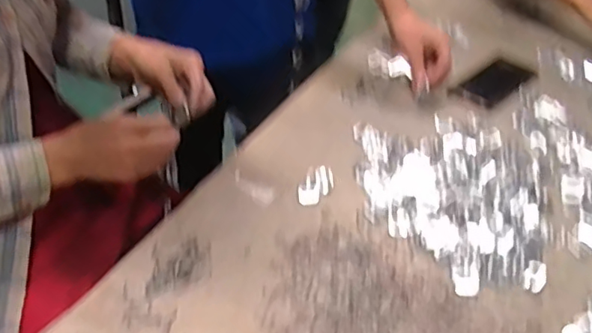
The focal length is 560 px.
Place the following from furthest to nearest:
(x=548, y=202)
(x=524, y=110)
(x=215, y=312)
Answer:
(x=524, y=110) → (x=548, y=202) → (x=215, y=312)

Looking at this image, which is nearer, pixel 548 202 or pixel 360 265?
pixel 360 265

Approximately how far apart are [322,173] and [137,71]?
26.4cm

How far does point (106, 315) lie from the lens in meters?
0.547

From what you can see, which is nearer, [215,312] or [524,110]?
[215,312]

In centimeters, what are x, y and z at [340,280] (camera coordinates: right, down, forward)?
(4.7, 12.1, 59.6)

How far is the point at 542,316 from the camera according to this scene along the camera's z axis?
57.5 centimetres

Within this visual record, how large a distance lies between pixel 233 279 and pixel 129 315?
10.9 centimetres

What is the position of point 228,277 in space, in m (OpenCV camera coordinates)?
(-0.071, 0.116, 0.591)

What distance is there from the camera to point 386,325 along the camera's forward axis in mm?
551

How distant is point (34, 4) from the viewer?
632 mm

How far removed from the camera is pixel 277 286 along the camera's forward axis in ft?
1.919

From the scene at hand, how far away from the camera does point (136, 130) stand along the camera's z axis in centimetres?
58.3

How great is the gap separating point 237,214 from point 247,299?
119mm

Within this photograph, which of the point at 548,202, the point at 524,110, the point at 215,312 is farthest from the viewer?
the point at 524,110

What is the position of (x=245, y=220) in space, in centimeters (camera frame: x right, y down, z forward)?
(-5.9, 6.2, 65.2)

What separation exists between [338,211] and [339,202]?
0.017m

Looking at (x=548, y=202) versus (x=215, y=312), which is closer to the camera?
(x=215, y=312)

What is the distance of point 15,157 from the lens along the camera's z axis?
571 mm

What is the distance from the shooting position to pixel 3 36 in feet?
1.876

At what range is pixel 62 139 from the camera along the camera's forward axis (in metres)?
0.569

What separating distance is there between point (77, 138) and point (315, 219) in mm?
278

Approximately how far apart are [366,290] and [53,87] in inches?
18.81
